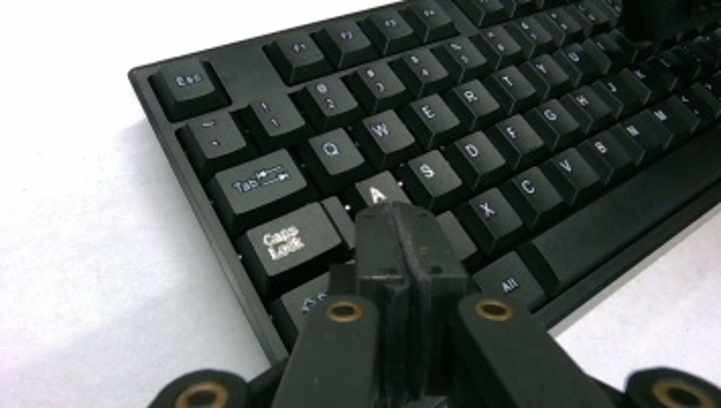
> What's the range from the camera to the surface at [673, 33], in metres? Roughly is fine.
0.16m
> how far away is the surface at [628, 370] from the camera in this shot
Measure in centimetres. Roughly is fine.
14cm
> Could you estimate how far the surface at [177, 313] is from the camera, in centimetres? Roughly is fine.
12cm
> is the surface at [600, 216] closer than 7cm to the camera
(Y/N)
N
